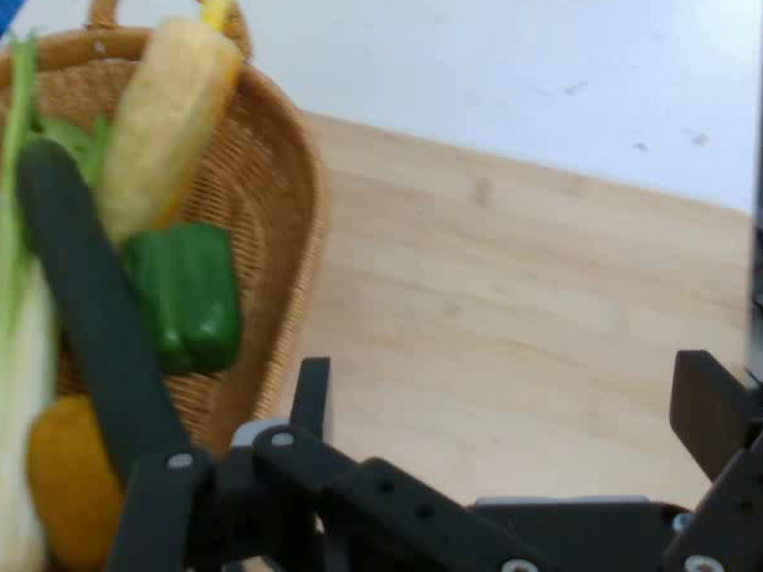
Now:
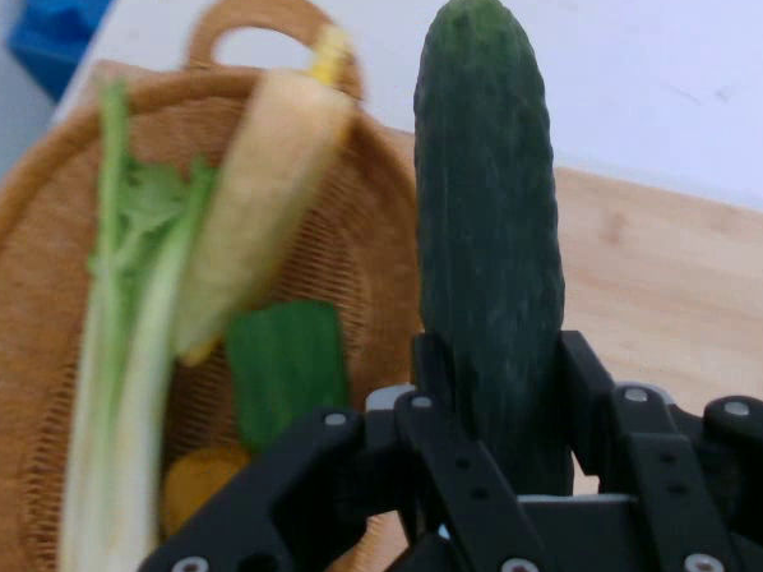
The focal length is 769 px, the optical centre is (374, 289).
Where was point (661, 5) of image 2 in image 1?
[521, 20]
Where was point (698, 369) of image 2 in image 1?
[557, 305]
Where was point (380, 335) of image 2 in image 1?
[272, 275]
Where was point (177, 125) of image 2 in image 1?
[83, 86]
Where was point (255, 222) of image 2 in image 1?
[153, 151]
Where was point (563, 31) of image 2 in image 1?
[438, 37]
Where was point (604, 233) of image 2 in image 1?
[474, 194]
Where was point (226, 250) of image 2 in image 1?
[124, 179]
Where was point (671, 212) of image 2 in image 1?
[531, 179]
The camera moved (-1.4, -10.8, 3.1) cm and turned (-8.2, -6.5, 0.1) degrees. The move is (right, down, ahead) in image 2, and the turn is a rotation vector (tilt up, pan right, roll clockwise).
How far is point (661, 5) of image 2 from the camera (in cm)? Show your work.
Match in image 1: (521, 20)
Lens distortion: small
Corrected for the turn = (521, 20) rotated by (8.2, 6.5, -0.1) degrees = (626, -122)
Shift in y = -122 - 5 = -127 px
Pixels from centre = -122 - 289 = -411 px
Depth = (focal length · move down - pixels from centre · move ahead) / shift = (769 · (-10.8) - (-411) · 3.1) / (-127) = (-8305.2 - (-1274.1)) / (-127) = -7031.1 / (-127) = 55.4 cm
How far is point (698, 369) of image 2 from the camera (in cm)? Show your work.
Match in image 1: (557, 305)
Lens distortion: small
Corrected for the turn = (557, 305) rotated by (8.2, 6.5, -0.1) degrees = (654, 193)
Shift in y = 193 - 369 = -176 px
Pixels from centre = 193 - 289 = -96 px
Depth = (focal length · move down - pixels from centre · move ahead) / shift = (769 · (-10.8) - (-96) · 3.1) / (-176) = (-8305.2 - (-297.6)) / (-176) = -8007.6 / (-176) = 45.5 cm
